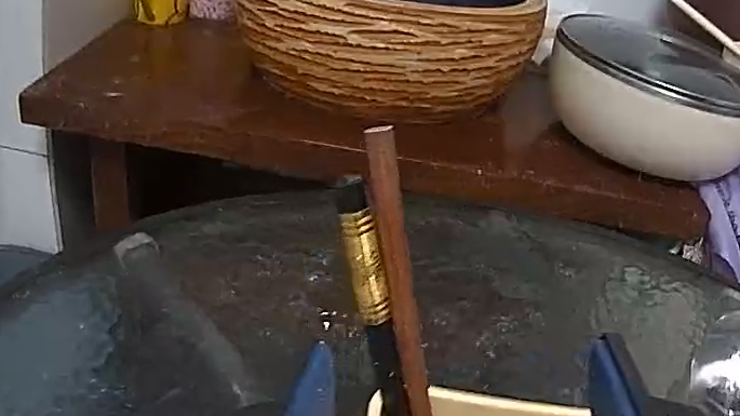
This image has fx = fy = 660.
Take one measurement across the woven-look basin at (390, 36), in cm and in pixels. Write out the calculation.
Real size ≈ 33.7 cm
Opposite edges: (233, 4), (524, 66)
Size in pixels = √((524 - 233)² + (66 - 4)²) = 298 px
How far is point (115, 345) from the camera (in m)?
0.37
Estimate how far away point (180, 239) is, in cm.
47.6
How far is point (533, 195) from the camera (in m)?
0.69
